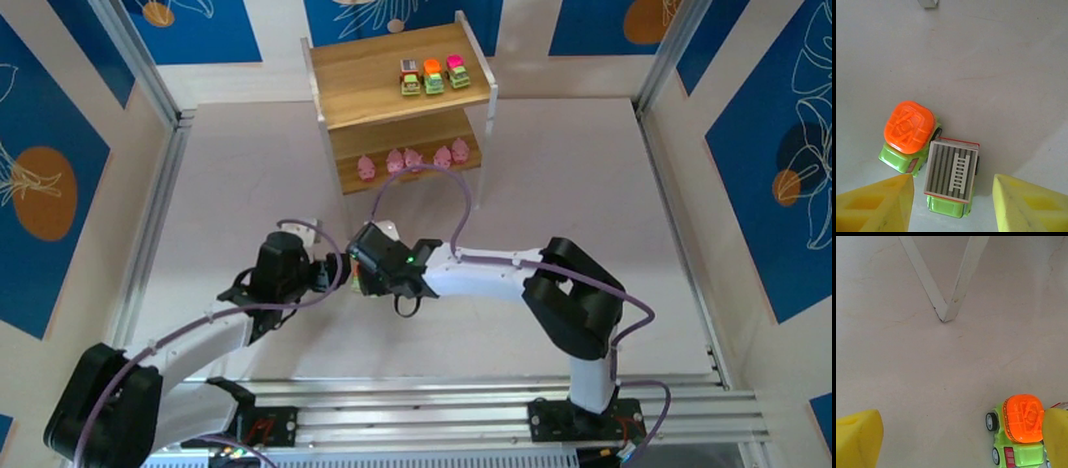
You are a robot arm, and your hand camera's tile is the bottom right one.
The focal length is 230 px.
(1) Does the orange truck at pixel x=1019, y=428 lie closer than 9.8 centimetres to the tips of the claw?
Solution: Yes.
